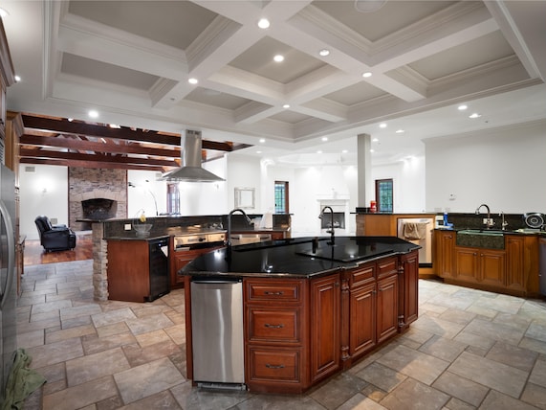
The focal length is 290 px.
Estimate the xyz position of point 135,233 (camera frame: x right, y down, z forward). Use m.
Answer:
(-2.06, 0.42, 4.24)

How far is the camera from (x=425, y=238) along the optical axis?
501cm

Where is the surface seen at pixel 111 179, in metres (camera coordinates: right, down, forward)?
(-6.49, -1.02, 11.35)

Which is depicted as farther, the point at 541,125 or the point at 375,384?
the point at 541,125

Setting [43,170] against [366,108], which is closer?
[366,108]

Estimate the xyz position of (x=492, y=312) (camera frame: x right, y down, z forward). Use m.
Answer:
(2.64, 1.29, 3.52)

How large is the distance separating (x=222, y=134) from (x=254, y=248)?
3.16 m

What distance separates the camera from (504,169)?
530 cm

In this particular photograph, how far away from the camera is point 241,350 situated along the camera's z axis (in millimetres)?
1988

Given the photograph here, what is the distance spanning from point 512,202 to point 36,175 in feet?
44.4

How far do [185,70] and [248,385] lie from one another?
9.80 feet

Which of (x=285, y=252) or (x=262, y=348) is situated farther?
(x=285, y=252)

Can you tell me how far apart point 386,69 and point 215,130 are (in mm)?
3042

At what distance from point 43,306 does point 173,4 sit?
392cm

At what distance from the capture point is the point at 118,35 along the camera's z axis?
2596 millimetres

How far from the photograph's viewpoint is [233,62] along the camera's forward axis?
10.9 feet

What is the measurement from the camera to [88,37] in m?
2.49

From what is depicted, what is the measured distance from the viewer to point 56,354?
249 cm

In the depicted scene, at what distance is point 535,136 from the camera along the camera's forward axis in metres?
4.98

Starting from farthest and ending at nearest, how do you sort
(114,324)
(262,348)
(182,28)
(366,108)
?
(366,108) > (114,324) > (182,28) > (262,348)

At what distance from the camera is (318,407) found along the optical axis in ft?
6.12

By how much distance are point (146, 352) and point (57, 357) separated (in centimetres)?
74

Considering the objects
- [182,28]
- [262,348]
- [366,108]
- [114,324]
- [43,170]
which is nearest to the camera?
[262,348]
